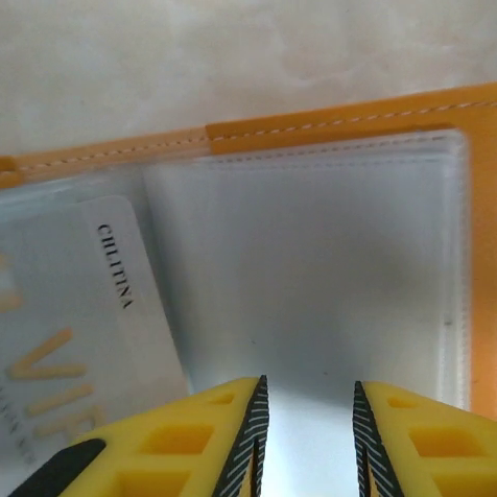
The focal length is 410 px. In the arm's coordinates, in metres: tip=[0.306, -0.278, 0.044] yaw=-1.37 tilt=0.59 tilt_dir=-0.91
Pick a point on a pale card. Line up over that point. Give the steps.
Pale card: at (86, 340)
Where the gripper would land: (281, 371)
Gap right in the picture ≈ -0.043 m
Gap up in the picture ≈ 0.017 m
Picture right, in the arm's axes = (cos(yaw), sin(yaw)) = (cos(-1.37), sin(-1.37)) = (0.199, -0.980)
Picture up, in the arm's axes = (-sin(yaw), cos(yaw)) = (0.980, 0.199)
Move = gap right * picture right + gap up * picture up = -0.043 * (0.199, -0.980) + 0.017 * (0.980, 0.199) = (0.008, 0.046) m
Target = tip + move = (0.306, -0.278) + (0.008, 0.046) = (0.314, -0.232) m
Distance to move = sqrt(0.008^2 + 0.046^2) = 0.047 m
Lined up before the move (within 0.02 m)? 0.047 >= 0.02, so no
